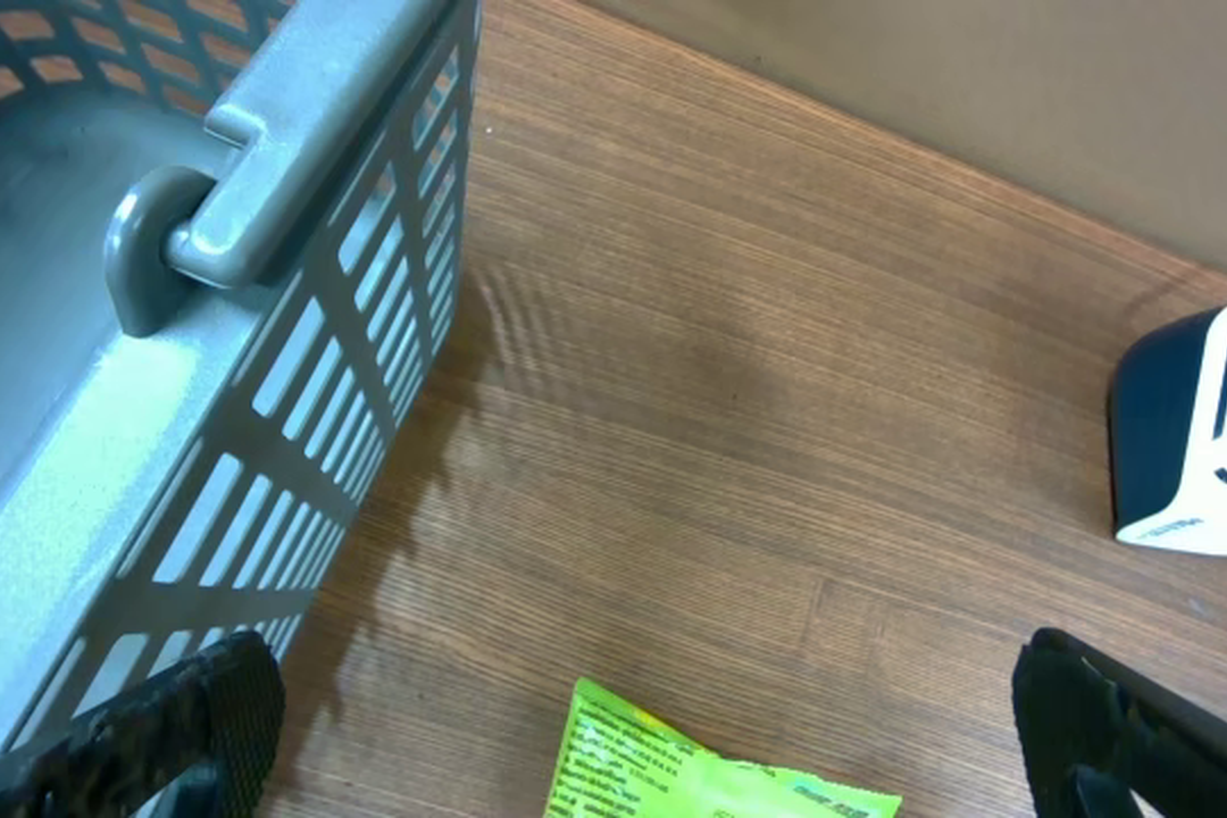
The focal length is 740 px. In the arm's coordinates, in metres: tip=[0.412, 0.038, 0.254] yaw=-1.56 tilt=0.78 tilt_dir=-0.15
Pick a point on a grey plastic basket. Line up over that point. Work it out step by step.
Grey plastic basket: pixel (192, 276)
Going straight down, the gripper lands at: (560, 654)
Gap right in the image ~ -0.073 m
Gap up in the image ~ 0.060 m
Image right, in the arm's axes = (cos(yaw), sin(yaw)) = (cos(-1.56), sin(-1.56)) = (0.011, -1.000)
Image up, in the arm's axes = (-sin(yaw), cos(yaw)) = (1.000, 0.011)
Move = gap right * image right + gap up * image up = -0.073 * (0.011, -1.000) + 0.060 * (1.000, 0.011) = (0.059, 0.074) m
New position = tip + move = (0.412, 0.038) + (0.059, 0.074) = (0.471, 0.112) m
Distance to move = sqrt(0.059**2 + 0.074**2) = 0.095 m
Lined up to begin with (within 0.02 m)? 0.095 >= 0.02, so no
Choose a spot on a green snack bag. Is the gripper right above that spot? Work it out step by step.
Green snack bag: pixel (637, 773)
Going straight down, the gripper lands at: (560, 654)
Gap right in the image ~ 0.032 m
Gap up in the image ~ -0.047 m
Image right, in the arm's axes = (cos(yaw), sin(yaw)) = (cos(-1.56), sin(-1.56)) = (0.011, -1.000)
Image up, in the arm's axes = (-sin(yaw), cos(yaw)) = (1.000, 0.011)
Move = gap right * image right + gap up * image up = 0.032 * (0.011, -1.000) + (-0.047) * (1.000, 0.011) = (-0.047, -0.033) m
New position = tip + move = (0.412, 0.038) + (-0.047, -0.033) = (0.365, 0.005) m
Distance to move = sqrt((-0.047)**2 + (-0.033)**2) = 0.057 m
Lined up (within 0.02 m)? 0.057 >= 0.02, so no
